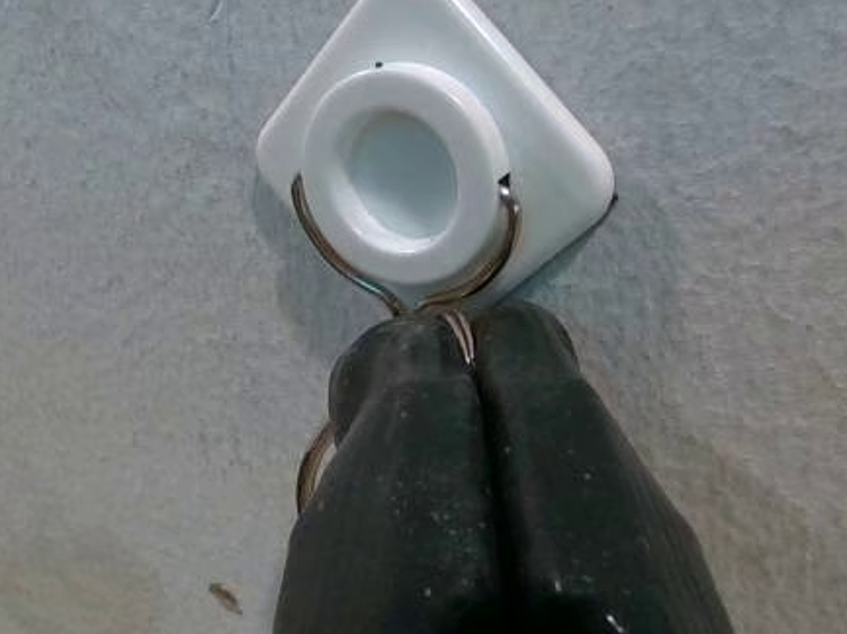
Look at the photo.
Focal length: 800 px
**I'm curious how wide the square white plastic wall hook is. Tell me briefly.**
Best guess: 4.0 cm.

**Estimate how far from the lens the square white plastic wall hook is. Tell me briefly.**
Roughly 9.7 cm.

